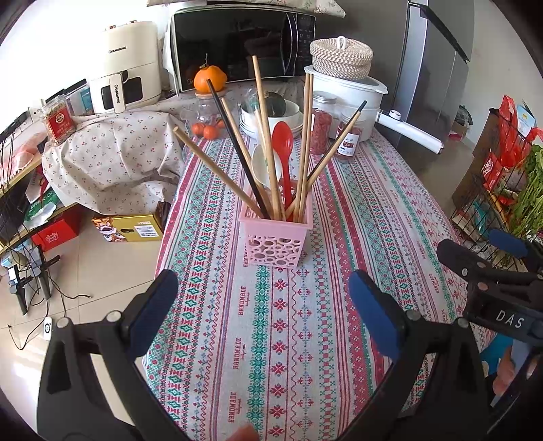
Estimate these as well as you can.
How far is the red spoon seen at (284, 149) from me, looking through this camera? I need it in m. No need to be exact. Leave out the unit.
0.24
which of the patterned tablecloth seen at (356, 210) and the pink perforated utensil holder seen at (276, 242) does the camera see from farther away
patterned tablecloth
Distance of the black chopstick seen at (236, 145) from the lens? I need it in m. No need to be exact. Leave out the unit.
0.21
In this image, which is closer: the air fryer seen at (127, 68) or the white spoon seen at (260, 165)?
white spoon
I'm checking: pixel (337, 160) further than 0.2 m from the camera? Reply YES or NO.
YES
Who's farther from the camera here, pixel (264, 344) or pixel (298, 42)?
pixel (298, 42)
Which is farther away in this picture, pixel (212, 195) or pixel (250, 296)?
pixel (212, 195)
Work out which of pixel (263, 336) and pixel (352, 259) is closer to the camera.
pixel (263, 336)
